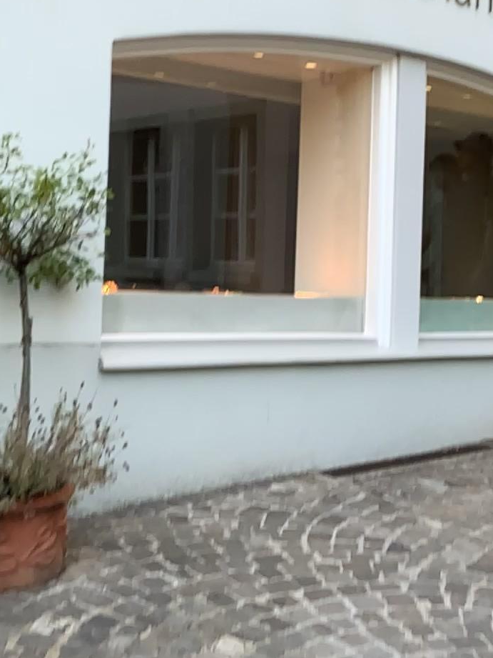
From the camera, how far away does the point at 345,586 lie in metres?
3.56

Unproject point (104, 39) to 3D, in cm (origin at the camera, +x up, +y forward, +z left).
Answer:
(104, 410, 51)

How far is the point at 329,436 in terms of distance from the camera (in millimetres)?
4882

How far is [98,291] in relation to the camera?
13.2 ft

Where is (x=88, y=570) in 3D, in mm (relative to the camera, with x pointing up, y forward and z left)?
(-743, 3671, 487)

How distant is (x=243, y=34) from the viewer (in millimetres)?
4459

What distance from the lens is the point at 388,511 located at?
4.25 meters

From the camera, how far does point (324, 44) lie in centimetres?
469

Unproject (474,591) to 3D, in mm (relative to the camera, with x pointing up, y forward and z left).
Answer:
(-790, 3504, -689)

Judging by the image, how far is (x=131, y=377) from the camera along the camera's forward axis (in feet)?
14.1

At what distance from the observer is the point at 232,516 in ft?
13.8

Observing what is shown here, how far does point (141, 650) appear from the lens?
302cm
